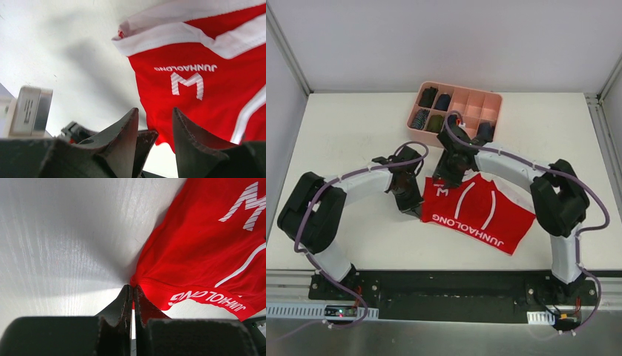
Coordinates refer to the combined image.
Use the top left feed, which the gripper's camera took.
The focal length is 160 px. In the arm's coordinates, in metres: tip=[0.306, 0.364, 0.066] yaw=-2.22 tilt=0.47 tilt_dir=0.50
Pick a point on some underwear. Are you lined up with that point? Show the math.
Underwear: pixel (221, 85)
Where the gripper would land: (170, 83)
Error right in the image ~ 0.053 m
Error up in the image ~ 0.013 m
Image right, in the arm's axes = (cos(yaw), sin(yaw)) = (cos(-2.22), sin(-2.22)) = (-0.605, -0.797)
Image up, in the arm's axes = (-sin(yaw), cos(yaw)) = (0.797, -0.605)
Move = error right * image right + error up * image up = 0.053 * (-0.605, -0.797) + 0.013 * (0.797, -0.605) = (-0.022, -0.050) m
Target = tip + move = (0.306, 0.364) + (-0.022, -0.050) = (0.284, 0.314) m
Distance to move = sqrt((-0.022)**2 + (-0.050)**2) = 0.055 m
Lined up (within 0.02 m)? 0.055 >= 0.02, so no
